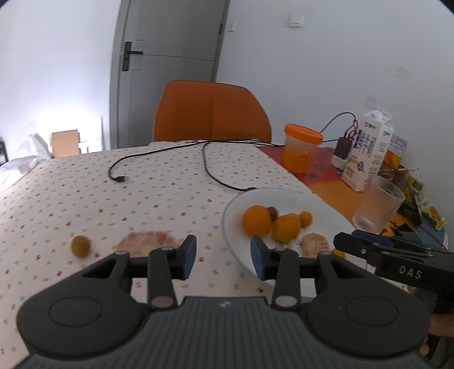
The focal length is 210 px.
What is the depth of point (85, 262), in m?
0.198
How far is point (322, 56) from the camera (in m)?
0.793
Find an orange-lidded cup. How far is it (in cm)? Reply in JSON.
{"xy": [301, 141], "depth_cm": 46.9}
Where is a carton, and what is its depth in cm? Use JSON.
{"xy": [374, 133], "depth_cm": 41.2}
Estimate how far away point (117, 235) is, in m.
0.247
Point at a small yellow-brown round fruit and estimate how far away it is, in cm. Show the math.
Location: (256, 218)
Edge pixels: (242, 221), (271, 221)
Apparent size = 271 - 242 = 29 px
Actual size: about 3.9 cm
Distance = focal length * actual size / apparent size = 210 * 3.9 / 29 = 28.2 cm
